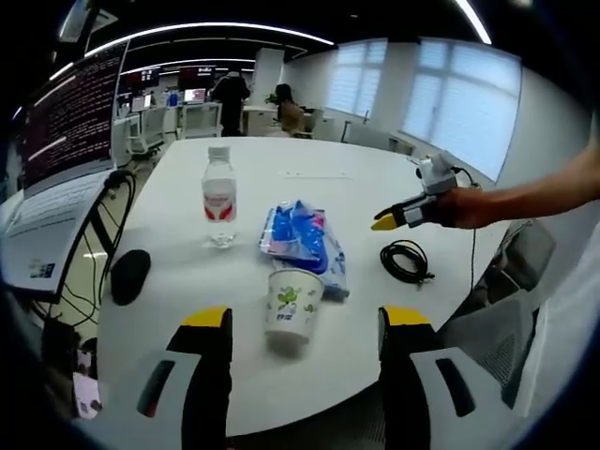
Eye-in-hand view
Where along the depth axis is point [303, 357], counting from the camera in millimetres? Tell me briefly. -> The depth is 199mm.
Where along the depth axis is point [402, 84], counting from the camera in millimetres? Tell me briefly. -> The depth is 2309mm.
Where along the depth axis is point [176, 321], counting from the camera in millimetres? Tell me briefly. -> The depth is 194mm.
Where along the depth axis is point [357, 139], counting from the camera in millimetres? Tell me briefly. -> The depth is 1628mm.
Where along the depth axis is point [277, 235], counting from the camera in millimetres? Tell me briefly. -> The depth is 327mm.
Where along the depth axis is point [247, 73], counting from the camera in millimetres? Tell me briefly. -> The depth is 4683mm.
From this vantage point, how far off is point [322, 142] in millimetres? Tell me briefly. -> Estimated at 1180mm.
